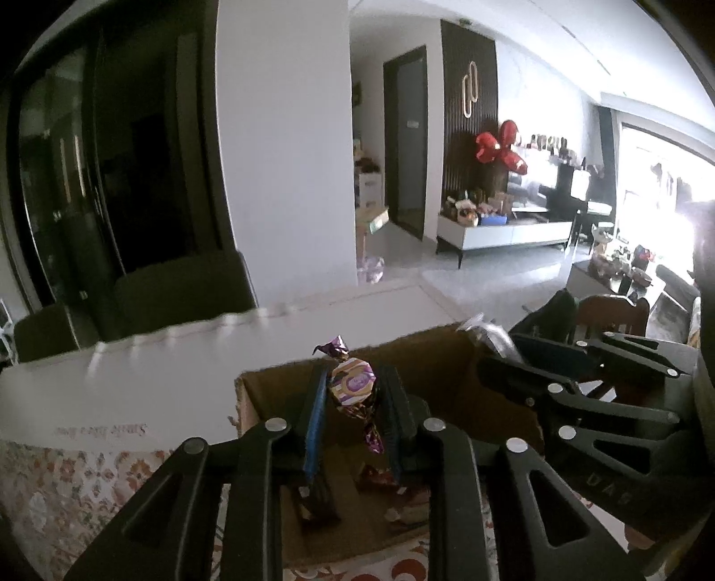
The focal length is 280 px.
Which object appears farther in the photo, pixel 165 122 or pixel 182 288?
pixel 165 122

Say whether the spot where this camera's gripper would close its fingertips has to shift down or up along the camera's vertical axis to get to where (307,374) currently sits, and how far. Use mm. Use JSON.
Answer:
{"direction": "down", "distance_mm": 21}

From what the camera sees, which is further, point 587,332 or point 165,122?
point 165,122

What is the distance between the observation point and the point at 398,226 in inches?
126.17

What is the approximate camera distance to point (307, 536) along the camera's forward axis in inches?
7.53

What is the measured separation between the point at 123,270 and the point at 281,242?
0.93 metres

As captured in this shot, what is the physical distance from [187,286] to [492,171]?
2586 mm

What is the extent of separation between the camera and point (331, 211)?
4.130 ft

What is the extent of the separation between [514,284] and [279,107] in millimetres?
2135

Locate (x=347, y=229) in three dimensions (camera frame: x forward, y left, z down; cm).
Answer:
(134.5, 3.2, -37.1)

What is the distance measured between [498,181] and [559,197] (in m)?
1.32

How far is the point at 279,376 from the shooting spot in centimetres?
20.4

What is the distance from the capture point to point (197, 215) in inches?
45.76

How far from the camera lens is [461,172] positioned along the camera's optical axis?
7.115 feet

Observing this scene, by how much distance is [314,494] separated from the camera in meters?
0.23

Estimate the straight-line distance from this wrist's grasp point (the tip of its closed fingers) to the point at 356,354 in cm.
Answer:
8.5

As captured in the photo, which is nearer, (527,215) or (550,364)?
(550,364)

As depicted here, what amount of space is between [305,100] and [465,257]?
2.01m

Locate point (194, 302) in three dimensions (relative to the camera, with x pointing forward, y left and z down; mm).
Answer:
(527, 348, -4)

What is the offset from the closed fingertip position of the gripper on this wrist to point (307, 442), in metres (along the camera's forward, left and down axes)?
(-0.059, 0.013, 0.005)

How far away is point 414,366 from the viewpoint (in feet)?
0.80

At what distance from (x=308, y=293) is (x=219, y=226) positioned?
58.9cm

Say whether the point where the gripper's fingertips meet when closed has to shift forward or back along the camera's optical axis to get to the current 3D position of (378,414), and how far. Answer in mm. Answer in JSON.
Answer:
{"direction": "back", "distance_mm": 21}

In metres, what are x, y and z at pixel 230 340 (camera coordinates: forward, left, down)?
(0.459, 0.223, 0.066)

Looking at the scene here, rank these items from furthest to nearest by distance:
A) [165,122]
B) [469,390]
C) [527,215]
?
[527,215] > [165,122] > [469,390]

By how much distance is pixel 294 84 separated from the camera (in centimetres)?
86.9

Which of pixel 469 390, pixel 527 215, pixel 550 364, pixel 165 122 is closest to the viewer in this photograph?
pixel 550 364
